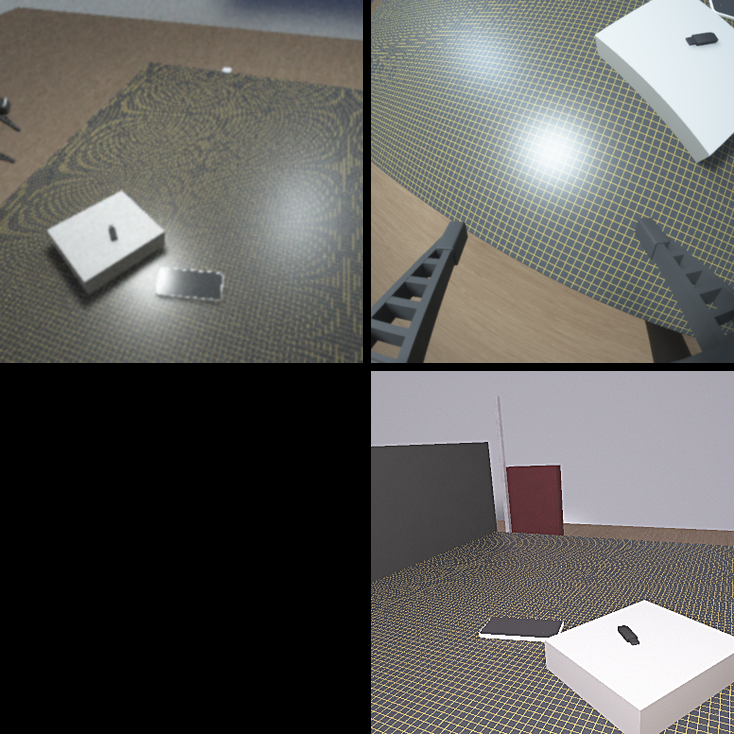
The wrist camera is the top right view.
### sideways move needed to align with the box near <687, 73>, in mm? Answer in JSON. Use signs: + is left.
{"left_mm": -188}

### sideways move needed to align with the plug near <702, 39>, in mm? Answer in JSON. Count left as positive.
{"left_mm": -222}

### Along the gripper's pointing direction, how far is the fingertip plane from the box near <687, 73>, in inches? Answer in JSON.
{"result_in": 6.8}

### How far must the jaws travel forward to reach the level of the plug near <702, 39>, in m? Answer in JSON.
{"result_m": 0.182}

